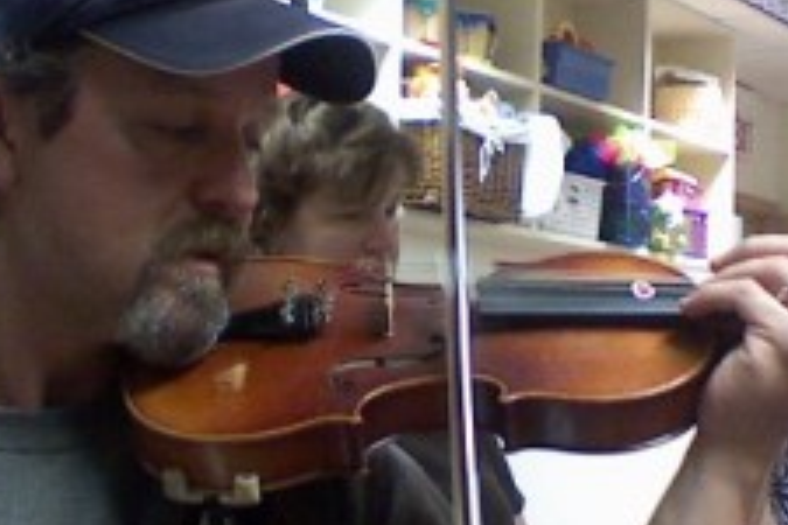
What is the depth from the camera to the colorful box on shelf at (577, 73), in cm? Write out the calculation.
Edge pixels: (541, 57), (613, 82)
Actual span across the view ≈ 18.7 cm
Span in the image = √((613 − 541)² + (82 − 57)²) = 76 px
Focal length ≈ 1490 px
Distance from the camera = focal length × actual span / span in the image = 1490 × 18.7 / 76 = 366.6 cm
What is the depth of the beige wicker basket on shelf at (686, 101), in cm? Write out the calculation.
Edge pixels: (652, 105), (728, 106)
Actual span across the view ≈ 22.0 cm
Span in the image = √((728 − 652)² + (106 − 105)²) = 76 px
Distance from the camera = focal length × actual span / span in the image = 1490 × 22.0 / 76 = 431.3 cm
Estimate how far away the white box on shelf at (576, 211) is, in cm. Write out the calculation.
Edge pixels: (583, 175), (567, 238)
Actual span across the view ≈ 15.6 cm
Span in the image = √((583 − 567)² + (238 − 175)²) = 65 px
Distance from the camera = focal length × actual span / span in the image = 1490 × 15.6 / 65 = 357.6 cm
